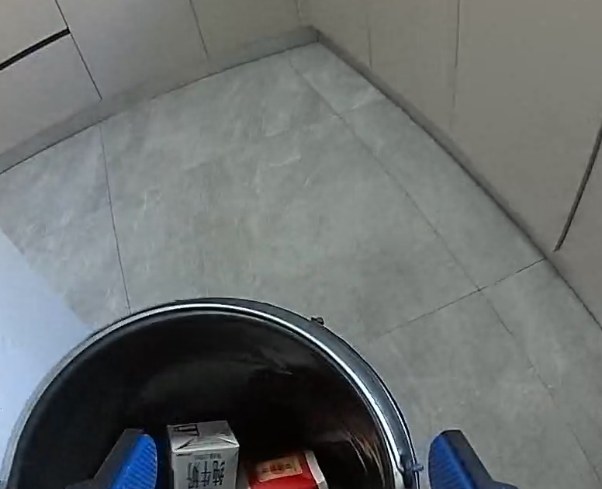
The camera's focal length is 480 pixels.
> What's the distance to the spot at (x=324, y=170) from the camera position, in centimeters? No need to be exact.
about 132 centimeters
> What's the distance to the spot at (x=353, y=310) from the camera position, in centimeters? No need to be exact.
about 102 centimeters
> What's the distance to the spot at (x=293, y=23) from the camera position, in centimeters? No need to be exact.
about 175 centimeters
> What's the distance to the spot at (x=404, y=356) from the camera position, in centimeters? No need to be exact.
about 94 centimeters
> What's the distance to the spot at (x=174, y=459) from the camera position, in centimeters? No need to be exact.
about 31 centimeters
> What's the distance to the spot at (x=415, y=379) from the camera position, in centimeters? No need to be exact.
about 90 centimeters
